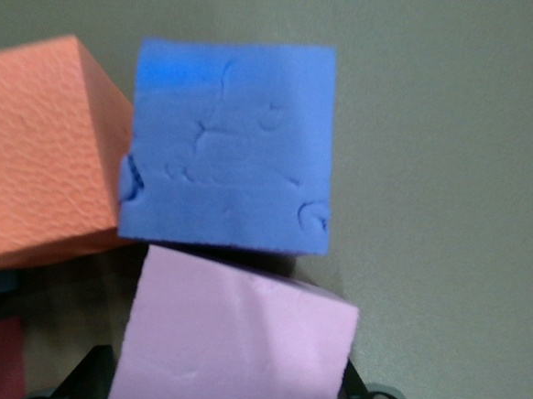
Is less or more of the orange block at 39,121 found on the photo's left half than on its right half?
More.
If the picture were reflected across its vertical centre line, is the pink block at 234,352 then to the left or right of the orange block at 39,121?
Left.
